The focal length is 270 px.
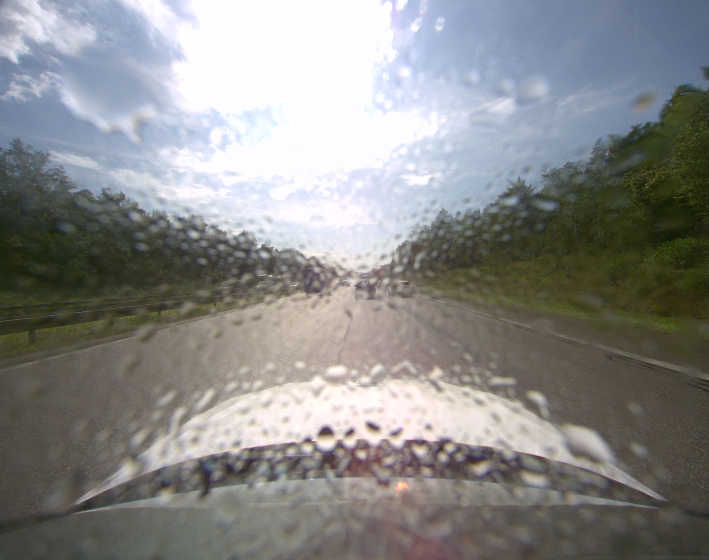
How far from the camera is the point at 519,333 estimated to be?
723cm

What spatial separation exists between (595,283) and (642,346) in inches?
422

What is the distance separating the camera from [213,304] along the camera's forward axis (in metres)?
14.6

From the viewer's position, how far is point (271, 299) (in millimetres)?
21255

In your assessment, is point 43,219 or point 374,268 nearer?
point 43,219

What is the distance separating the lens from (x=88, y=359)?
17.6 ft

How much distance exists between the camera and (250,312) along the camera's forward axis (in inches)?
526

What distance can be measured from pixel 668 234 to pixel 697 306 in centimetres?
777

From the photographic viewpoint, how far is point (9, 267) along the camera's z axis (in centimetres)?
2603

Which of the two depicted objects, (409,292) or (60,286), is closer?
(409,292)

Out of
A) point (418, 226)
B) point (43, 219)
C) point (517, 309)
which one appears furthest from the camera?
point (418, 226)

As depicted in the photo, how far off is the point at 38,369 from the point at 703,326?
56.2 feet

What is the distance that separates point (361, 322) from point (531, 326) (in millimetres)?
5436

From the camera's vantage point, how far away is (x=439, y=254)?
173 feet

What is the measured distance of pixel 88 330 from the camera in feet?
25.6

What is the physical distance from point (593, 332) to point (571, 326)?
39.1 inches

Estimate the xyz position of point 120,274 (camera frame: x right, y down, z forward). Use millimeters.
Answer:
(-35211, -508, 39072)

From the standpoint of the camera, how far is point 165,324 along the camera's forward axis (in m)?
9.64

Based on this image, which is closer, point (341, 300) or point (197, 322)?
point (197, 322)

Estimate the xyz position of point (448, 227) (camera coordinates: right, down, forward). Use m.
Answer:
(17.71, -10.02, 52.80)

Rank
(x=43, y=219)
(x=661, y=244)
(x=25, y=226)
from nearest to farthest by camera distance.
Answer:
(x=661, y=244)
(x=25, y=226)
(x=43, y=219)

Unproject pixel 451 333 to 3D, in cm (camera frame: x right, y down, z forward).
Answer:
(260, 153, 748)

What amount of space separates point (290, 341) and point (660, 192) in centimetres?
1997
